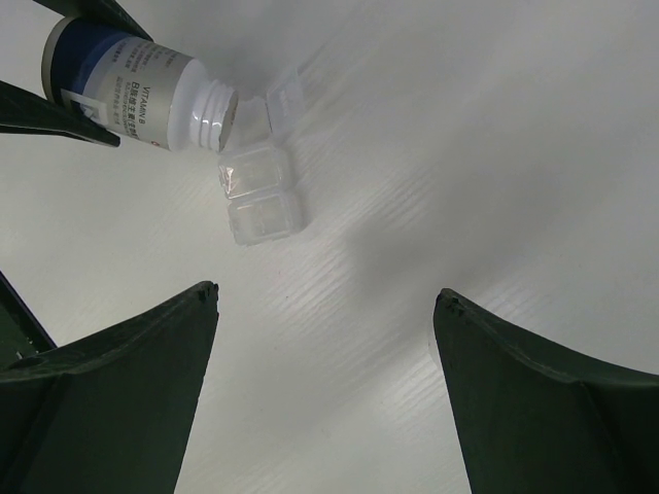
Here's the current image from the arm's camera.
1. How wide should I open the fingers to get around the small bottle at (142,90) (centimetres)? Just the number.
4.8
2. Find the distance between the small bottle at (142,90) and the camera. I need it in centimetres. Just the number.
19.2
